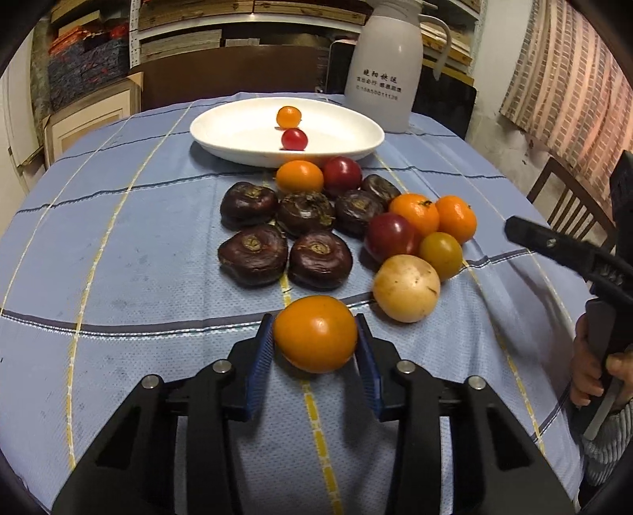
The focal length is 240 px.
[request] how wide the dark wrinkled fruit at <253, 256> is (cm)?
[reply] My estimate is 4.3 cm.
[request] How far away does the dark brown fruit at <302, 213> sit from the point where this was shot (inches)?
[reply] The depth is 6.7 in.
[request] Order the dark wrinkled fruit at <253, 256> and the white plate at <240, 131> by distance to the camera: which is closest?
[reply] The dark wrinkled fruit is the nearer one.
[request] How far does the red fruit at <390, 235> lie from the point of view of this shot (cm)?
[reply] It's about 15.3 cm away.
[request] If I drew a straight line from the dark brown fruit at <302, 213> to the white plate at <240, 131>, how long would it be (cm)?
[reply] They're about 22.6 cm apart.
